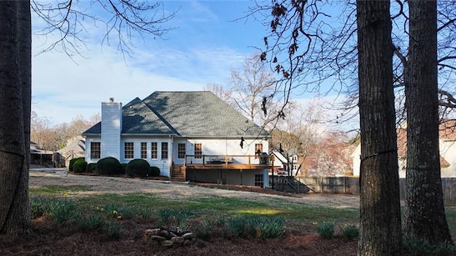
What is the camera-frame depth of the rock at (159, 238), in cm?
457.8
